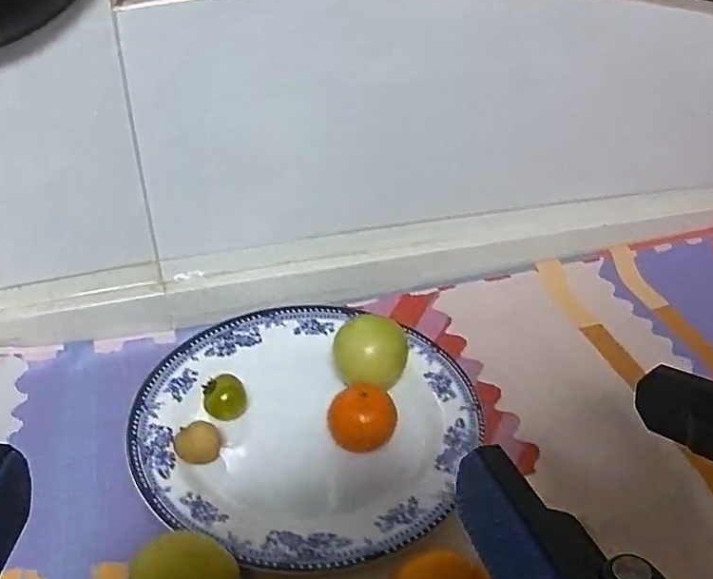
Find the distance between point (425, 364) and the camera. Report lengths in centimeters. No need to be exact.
39 cm
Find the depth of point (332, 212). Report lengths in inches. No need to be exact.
17 in
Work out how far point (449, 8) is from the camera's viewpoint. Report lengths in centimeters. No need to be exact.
37 cm
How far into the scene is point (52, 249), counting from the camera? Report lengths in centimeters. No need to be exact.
37 cm
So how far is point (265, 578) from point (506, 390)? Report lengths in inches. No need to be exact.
8 in
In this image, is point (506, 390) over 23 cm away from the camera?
yes
